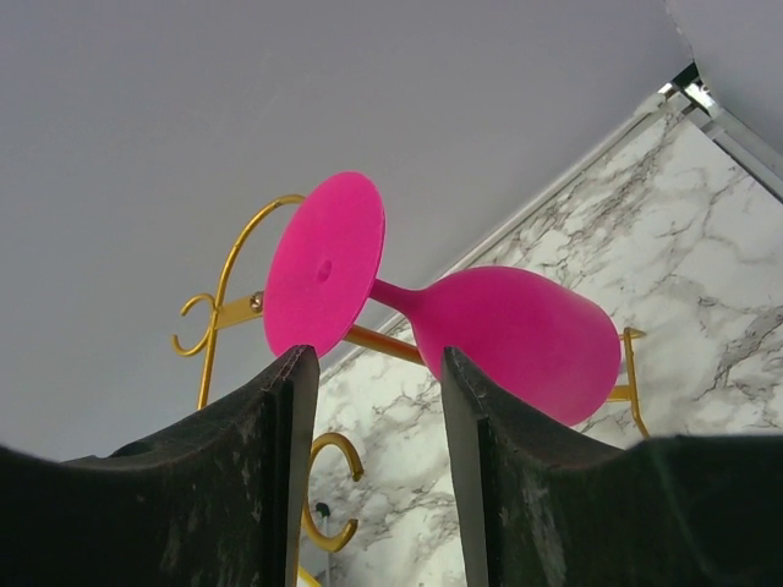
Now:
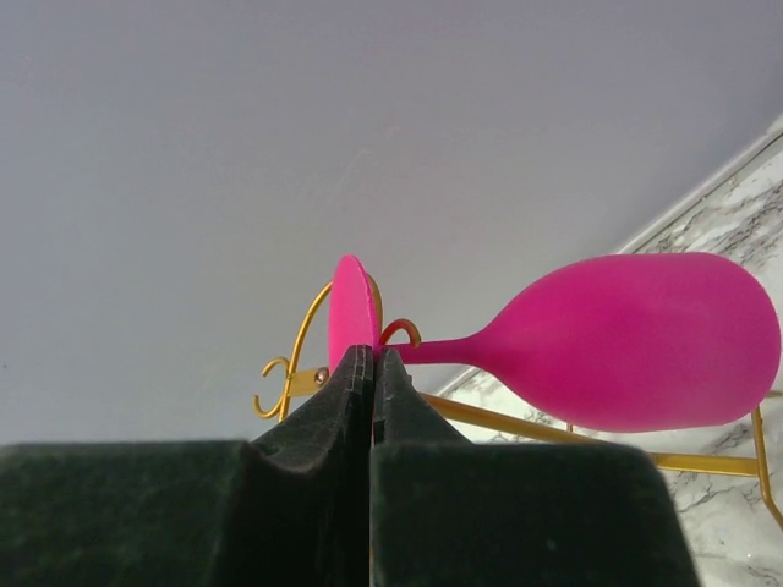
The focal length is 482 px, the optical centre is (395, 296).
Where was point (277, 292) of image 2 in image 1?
[177, 250]
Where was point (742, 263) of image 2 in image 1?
[614, 226]
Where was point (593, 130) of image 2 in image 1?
[496, 98]
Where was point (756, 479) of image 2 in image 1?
[628, 404]
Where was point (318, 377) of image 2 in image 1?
[255, 301]
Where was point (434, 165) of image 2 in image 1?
[349, 120]
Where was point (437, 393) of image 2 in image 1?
[340, 360]
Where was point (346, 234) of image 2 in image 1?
[256, 188]
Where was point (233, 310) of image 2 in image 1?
[125, 269]
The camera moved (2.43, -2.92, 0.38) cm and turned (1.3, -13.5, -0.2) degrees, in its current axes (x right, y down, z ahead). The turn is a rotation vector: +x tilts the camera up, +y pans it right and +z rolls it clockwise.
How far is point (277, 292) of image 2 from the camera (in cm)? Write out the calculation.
Match in image 1: (177, 250)
Lens distortion: small
Without the rotation = (177, 250) rotated by (-1.3, 13.5, 0.2) degrees = (303, 263)
Shift in y = 263 - 292 = -29 px
Pixels from centre = 263 - 296 = -33 px
Depth = (focal length · move down - pixels from centre · move ahead) / shift = (482 · (-2.92) - (-33) · 0.38) / (-29) = (-1407.44 - (-12.54)) / (-29) = -1394.9 / (-29) = 48.1 cm
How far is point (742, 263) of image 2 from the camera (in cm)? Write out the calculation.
Match in image 1: (614, 226)
Lens distortion: small
Without the rotation = (614, 226) rotated by (-1.3, 13.5, 0.2) degrees = (770, 228)
Shift in y = 228 - 263 = -35 px
Pixels from centre = 228 - 296 = -68 px
Depth = (focal length · move down - pixels from centre · move ahead) / shift = (482 · (-2.92) - (-68) · 0.38) / (-35) = (-1407.44 - (-25.84)) / (-35) = -1381.6 / (-35) = 39.5 cm
